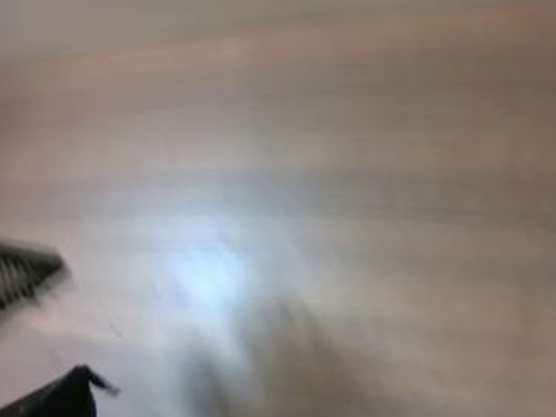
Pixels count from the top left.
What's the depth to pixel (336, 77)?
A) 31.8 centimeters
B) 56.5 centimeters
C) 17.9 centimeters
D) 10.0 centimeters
B
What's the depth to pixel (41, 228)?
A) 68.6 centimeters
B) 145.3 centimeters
A
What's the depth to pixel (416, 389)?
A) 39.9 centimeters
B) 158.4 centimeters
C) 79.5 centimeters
A
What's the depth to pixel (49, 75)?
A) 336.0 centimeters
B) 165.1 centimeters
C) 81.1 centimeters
C
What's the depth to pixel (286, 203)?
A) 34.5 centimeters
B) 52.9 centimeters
B
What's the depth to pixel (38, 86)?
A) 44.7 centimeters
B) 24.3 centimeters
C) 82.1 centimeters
C
